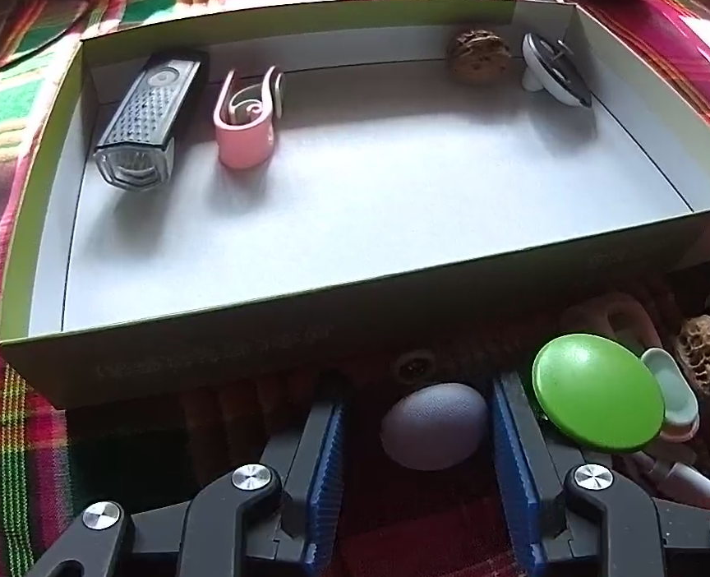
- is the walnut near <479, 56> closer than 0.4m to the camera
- yep
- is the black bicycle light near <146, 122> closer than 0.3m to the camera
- yep
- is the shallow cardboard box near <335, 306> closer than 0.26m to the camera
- yep
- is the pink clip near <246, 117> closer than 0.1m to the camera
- nope
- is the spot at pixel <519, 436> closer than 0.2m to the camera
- yep
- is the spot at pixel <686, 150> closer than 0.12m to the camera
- nope
